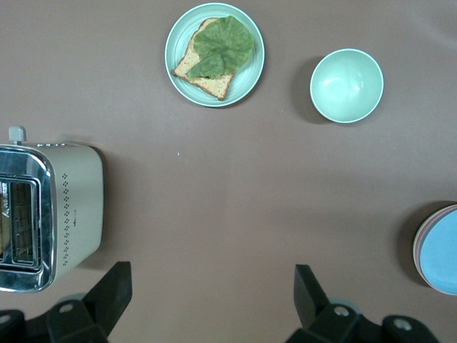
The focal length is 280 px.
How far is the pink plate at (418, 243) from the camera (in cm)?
57.5
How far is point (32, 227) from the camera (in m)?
0.460
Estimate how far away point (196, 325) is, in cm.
64.9
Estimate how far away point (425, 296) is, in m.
0.608
